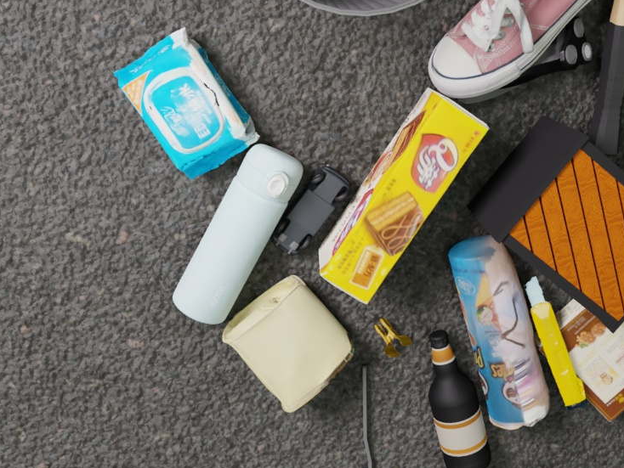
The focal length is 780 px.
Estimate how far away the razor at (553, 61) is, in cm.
87.0
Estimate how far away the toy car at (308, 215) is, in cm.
88.5
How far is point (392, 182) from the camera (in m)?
0.82
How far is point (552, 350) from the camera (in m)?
0.92
